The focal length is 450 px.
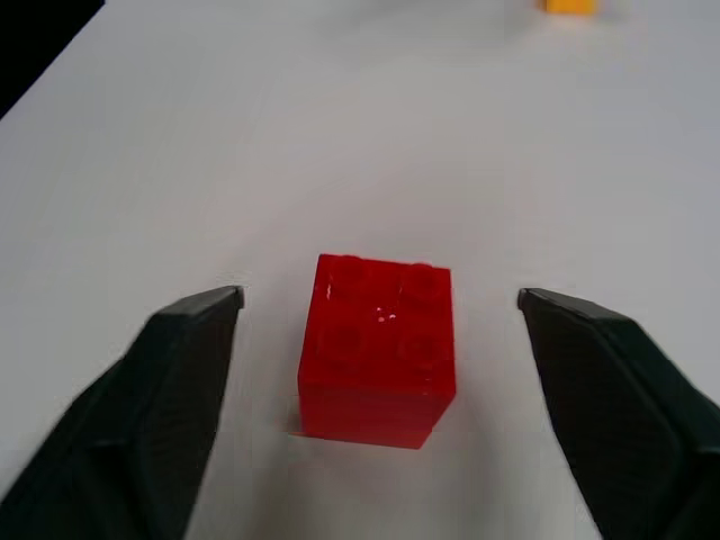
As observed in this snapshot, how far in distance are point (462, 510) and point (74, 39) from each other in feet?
0.879

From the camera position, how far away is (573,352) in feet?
0.255

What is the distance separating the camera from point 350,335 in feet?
0.305

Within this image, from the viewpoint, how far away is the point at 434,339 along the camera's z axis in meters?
0.093

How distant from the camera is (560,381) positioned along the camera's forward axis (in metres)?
0.084

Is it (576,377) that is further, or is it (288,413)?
(288,413)

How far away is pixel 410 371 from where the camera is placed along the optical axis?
0.090m

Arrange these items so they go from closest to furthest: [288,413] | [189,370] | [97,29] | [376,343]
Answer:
[189,370], [376,343], [288,413], [97,29]

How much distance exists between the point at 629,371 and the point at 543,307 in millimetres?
30

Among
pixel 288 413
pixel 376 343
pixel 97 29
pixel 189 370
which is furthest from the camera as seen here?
pixel 97 29

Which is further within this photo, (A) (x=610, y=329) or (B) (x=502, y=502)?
(B) (x=502, y=502)

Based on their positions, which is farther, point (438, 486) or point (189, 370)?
point (438, 486)

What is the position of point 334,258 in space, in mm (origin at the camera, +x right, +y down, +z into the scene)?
(-5, -2, 105)

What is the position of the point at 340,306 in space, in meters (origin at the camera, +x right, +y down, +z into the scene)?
(-0.003, 0.008, 0.098)

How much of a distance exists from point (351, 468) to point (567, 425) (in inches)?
2.13

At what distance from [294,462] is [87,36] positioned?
0.778ft

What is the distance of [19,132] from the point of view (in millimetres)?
179

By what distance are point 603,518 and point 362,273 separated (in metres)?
0.062

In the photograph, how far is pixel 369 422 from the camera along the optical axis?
0.102m

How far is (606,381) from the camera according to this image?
0.067m

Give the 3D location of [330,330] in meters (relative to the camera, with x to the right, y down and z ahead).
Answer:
(-0.005, 0.013, 0.093)

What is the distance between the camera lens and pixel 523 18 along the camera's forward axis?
0.881 feet

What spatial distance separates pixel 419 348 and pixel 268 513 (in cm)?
5.3
